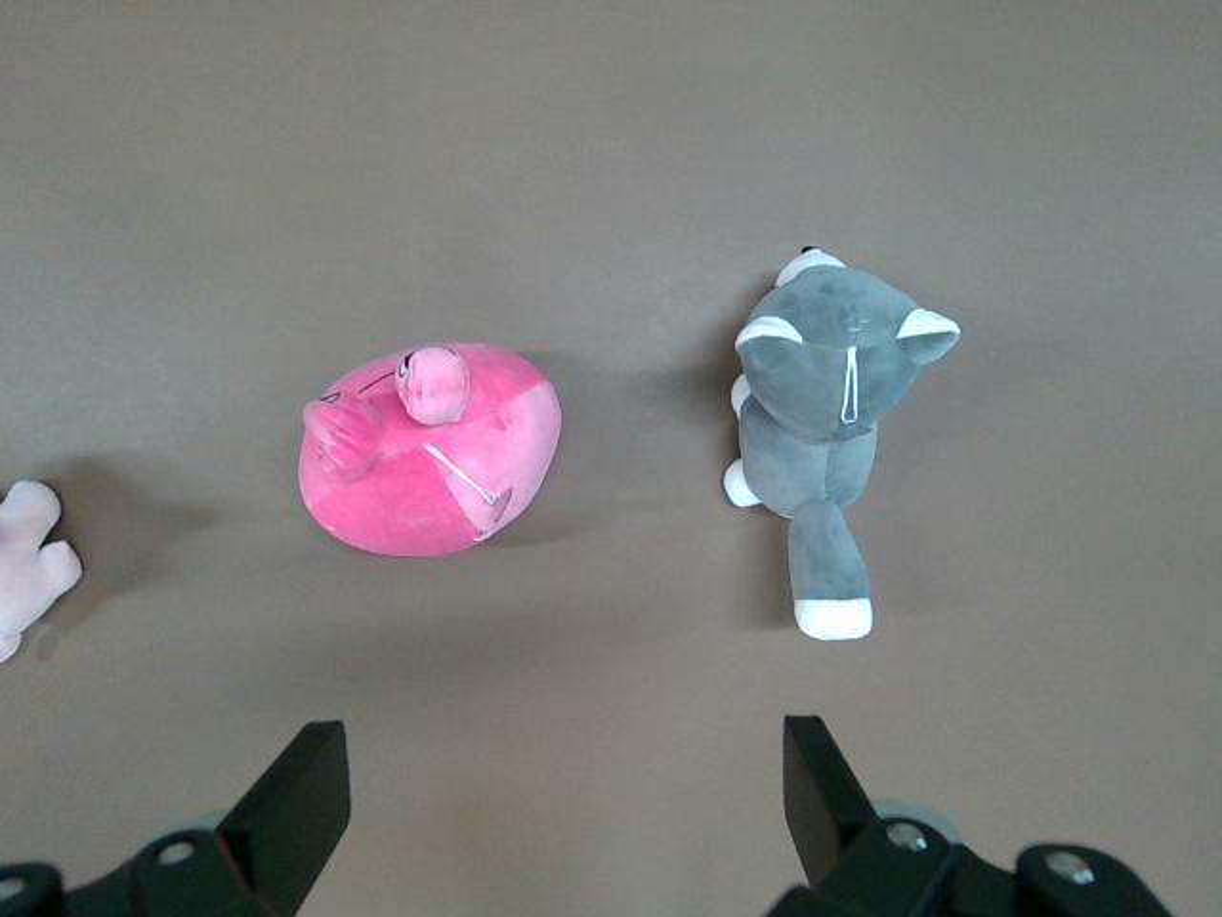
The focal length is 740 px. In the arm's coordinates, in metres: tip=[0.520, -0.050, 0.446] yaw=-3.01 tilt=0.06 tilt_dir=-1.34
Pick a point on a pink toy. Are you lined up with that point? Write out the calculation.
Pink toy: pixel (432, 476)
Going straight down, the gripper lands at: (601, 502)
Gap right in the image ~ -0.104 m
Gap up in the image ~ 0.033 m
Image right, in the arm's axes = (cos(yaw), sin(yaw)) = (cos(-3.01), sin(-3.01)) = (-0.991, -0.131)
Image up, in the arm's axes = (-sin(yaw), cos(yaw)) = (0.131, -0.991)
Move = gap right * image right + gap up * image up = -0.104 * (-0.991, -0.131) + 0.033 * (0.131, -0.991) = (0.107, -0.019) m
New position = tip + move = (0.520, -0.050) + (0.107, -0.019) = (0.627, -0.069) m
Distance to move = sqrt(0.107**2 + (-0.019)**2) = 0.109 m
Lined up (within 0.02 m)? 0.109 >= 0.02, so no
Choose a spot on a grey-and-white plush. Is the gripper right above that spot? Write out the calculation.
Grey-and-white plush: pixel (825, 432)
Going straight down, the gripper lands at: (601, 502)
Gap right in the image ~ 0.151 m
Gap up in the image ~ 0.058 m
Image right, in the arm's axes = (cos(yaw), sin(yaw)) = (cos(-3.01), sin(-3.01)) = (-0.991, -0.131)
Image up, in the arm's axes = (-sin(yaw), cos(yaw)) = (0.131, -0.991)
Move = gap right * image right + gap up * image up = 0.151 * (-0.991, -0.131) + 0.058 * (0.131, -0.991) = (-0.142, -0.077) m
New position = tip + move = (0.520, -0.050) + (-0.142, -0.077) = (0.378, -0.127) m
Distance to move = sqrt((-0.142)**2 + (-0.077)**2) = 0.162 m
Lined up (within 0.02 m)? 0.162 >= 0.02, so no
